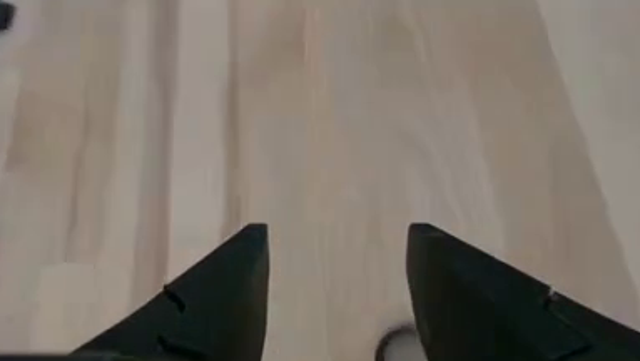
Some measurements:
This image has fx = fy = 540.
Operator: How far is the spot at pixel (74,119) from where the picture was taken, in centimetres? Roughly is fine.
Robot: Somewhere near 38 cm.
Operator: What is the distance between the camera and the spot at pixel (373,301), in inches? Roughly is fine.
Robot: Close to 11 in.
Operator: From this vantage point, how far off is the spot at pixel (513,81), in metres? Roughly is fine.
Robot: Roughly 0.30 m.
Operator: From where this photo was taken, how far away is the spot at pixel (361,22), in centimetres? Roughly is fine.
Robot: Maybe 34 cm.
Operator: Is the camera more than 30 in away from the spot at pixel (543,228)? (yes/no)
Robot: No.
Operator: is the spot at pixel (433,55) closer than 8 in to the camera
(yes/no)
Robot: No.
